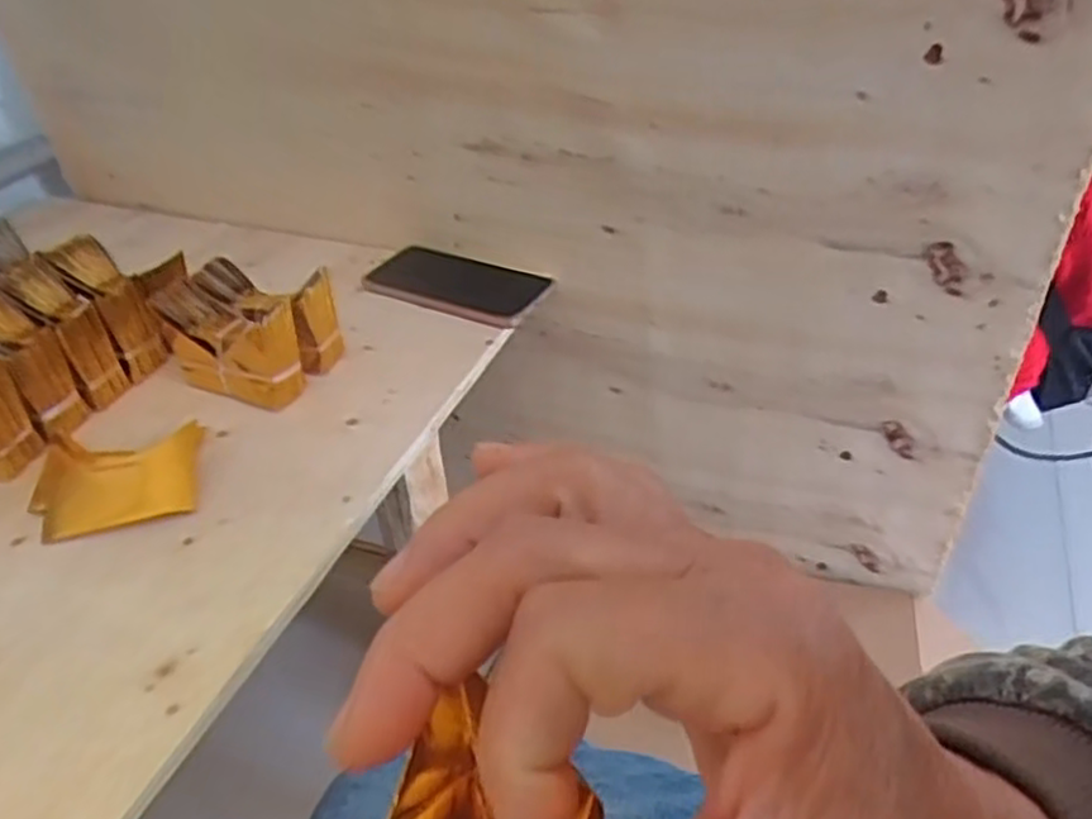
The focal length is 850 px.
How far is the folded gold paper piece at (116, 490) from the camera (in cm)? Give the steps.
Edges: (31, 498), (198, 474)
Physical span ≈ 11.3 cm
Apparent span = √((198 - 31)² + (498 - 474)²) = 169 px
Depth = focal length · physical span / apparent span = 850 · 11.3 / 169 = 56.8 cm
